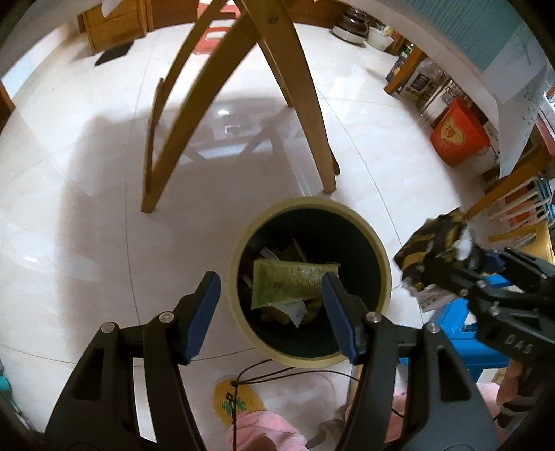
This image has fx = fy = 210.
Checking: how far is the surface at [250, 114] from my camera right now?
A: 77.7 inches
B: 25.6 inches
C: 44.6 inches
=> B: 25.6 inches
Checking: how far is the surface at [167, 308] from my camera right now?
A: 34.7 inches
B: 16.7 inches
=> B: 16.7 inches
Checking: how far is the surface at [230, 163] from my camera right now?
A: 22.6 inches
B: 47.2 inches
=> A: 22.6 inches
